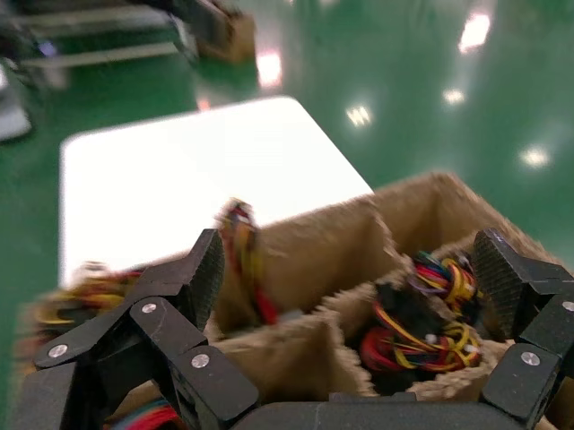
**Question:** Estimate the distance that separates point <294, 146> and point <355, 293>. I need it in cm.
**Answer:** 64.0 centimeters.

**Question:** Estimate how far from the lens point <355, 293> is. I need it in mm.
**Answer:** 328 millimeters.

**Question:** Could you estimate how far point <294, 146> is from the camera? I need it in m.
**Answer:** 0.925 meters.

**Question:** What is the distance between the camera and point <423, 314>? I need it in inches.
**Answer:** 12.4 inches.

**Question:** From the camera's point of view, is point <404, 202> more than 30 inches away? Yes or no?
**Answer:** No.

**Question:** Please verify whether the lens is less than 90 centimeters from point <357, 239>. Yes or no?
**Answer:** Yes.

